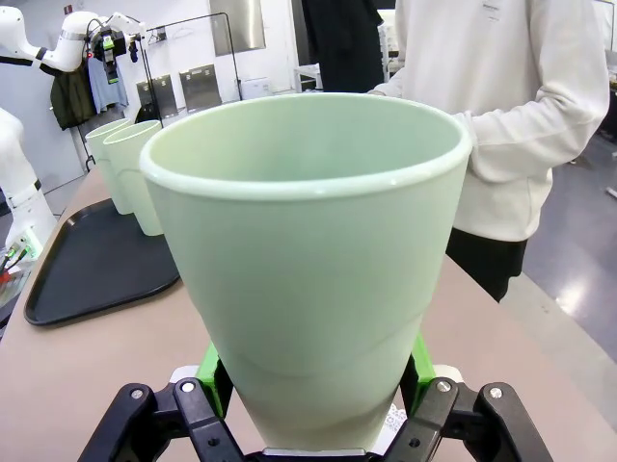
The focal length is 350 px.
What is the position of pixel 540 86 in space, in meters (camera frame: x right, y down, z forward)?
(0.361, -0.248, 0.426)

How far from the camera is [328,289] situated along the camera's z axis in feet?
0.215

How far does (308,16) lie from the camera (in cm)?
206.9

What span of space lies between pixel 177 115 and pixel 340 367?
4.270 m

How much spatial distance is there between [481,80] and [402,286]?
0.527 m

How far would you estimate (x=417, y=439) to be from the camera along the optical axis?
0.076 meters

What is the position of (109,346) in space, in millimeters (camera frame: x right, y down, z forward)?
(-216, 110, 323)

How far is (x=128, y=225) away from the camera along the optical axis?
0.535 meters

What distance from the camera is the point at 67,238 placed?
536 mm

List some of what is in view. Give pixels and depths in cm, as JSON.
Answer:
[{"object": "cup", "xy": [308, 250], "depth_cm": 6.1}]

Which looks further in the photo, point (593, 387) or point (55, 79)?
point (55, 79)

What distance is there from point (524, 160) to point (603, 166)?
348.5 cm

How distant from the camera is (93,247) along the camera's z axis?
0.491 m

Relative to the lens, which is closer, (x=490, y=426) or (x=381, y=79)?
(x=490, y=426)

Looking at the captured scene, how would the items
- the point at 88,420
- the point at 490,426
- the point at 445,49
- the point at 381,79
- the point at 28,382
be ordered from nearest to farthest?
the point at 490,426
the point at 88,420
the point at 28,382
the point at 445,49
the point at 381,79

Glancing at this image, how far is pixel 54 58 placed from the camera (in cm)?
68.6

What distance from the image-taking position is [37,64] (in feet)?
2.168

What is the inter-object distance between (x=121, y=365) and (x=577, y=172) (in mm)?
3561
